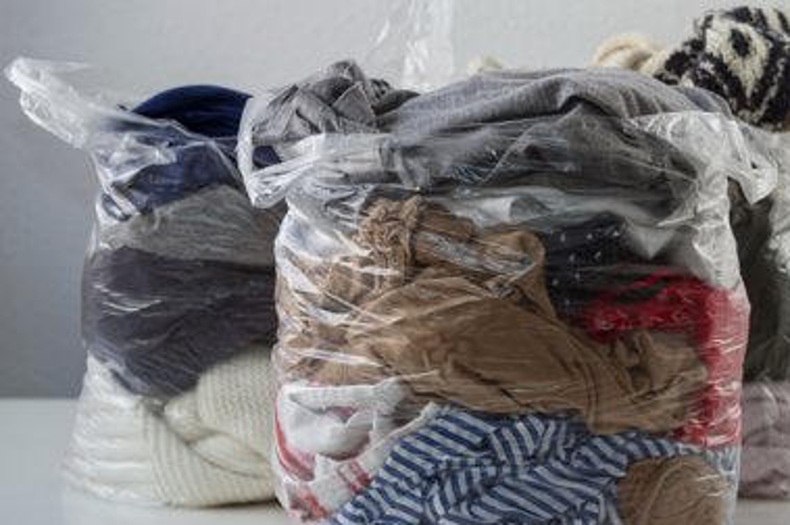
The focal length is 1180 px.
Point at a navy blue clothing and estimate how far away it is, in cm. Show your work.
Pixel: (188, 148)
Edges: (111, 215), (247, 94)
Apparent span = √((247 - 111)² + (215 - 94)²) = 182 px
Actual span ≈ 15.4 cm
Depth = focal length · actual span / apparent span = 1180 · 15.4 / 182 = 99.8 cm
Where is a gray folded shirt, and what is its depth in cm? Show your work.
Pixel: (201, 228)
Edges: (96, 232), (278, 228)
Apparent span = √((278 - 96)² + (232 - 228)²) = 182 px
Actual span ≈ 15.2 cm
Depth = focal length · actual span / apparent span = 1180 · 15.2 / 182 = 98.5 cm
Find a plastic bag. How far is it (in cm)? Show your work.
Pixel: (169, 296)
Edges: (140, 101), (194, 505)
Apparent span = √((194 - 140)² + (505 - 101)²) = 408 px
Actual span ≈ 34.4 cm
Depth = focal length · actual span / apparent span = 1180 · 34.4 / 408 = 99.5 cm
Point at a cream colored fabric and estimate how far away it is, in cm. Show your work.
Pixel: (178, 438)
Edges: (67, 455), (272, 423)
Apparent span = √((272 - 67)² + (455 - 423)²) = 207 px
Actual span ≈ 17.4 cm
Depth = focal length · actual span / apparent span = 1180 · 17.4 / 207 = 99.2 cm
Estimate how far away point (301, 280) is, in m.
0.877
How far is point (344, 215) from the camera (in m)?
0.856
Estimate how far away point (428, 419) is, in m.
0.817
